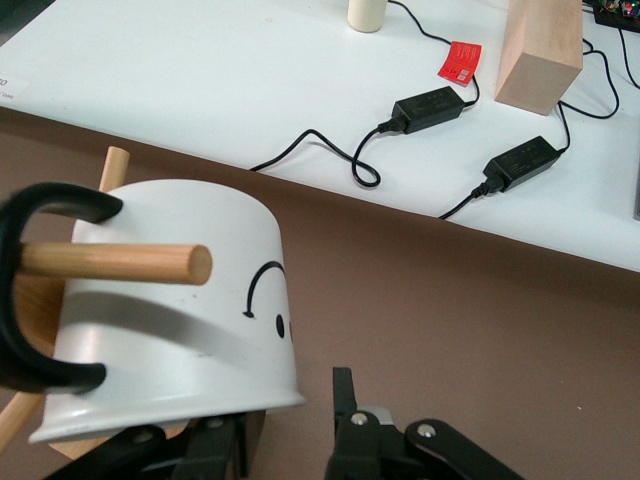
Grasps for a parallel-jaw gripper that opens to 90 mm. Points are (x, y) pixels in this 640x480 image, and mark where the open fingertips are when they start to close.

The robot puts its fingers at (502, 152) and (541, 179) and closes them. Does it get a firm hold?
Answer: Yes

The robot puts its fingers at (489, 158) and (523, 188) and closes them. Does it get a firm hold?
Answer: Yes

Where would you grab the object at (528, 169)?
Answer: [[505, 144], [547, 183]]

